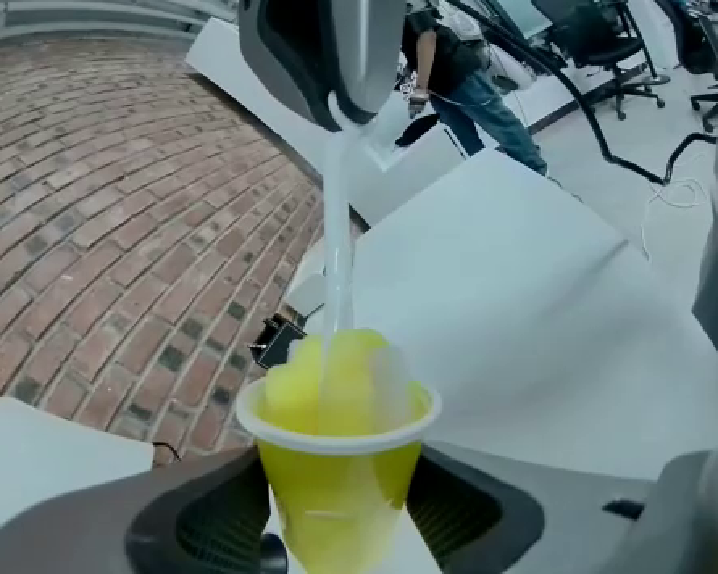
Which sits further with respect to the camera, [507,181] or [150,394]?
[507,181]

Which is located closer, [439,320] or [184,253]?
[439,320]

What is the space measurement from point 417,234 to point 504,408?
0.41m

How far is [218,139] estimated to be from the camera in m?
0.80

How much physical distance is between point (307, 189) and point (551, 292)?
1110 mm

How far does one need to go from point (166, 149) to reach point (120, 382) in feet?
2.27

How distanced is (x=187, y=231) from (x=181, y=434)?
0.46 metres

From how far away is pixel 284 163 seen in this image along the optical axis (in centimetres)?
110.2

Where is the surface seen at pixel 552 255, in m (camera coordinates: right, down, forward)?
(0.229, -0.043, 0.255)

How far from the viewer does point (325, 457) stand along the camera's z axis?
0.199 feet

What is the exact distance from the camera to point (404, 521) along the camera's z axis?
0.528 feet

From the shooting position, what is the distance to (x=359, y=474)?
0.06 metres

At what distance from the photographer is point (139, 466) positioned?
0.12 metres

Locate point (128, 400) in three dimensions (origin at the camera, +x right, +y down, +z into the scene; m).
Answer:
(-0.362, 0.168, 0.258)

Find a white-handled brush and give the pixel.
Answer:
[336,239]

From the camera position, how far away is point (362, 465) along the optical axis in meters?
0.06

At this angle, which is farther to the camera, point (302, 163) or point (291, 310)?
point (302, 163)

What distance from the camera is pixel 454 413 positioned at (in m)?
0.21
